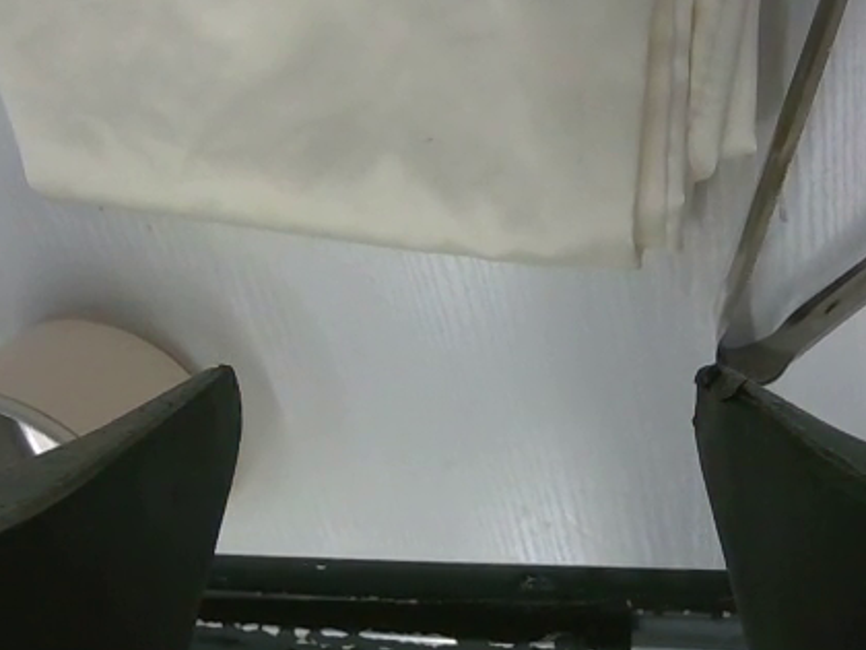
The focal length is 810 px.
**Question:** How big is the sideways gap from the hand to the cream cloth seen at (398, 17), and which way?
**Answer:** 1.8 centimetres left

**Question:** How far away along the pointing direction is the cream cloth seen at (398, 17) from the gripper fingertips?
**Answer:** roughly 11.5 centimetres

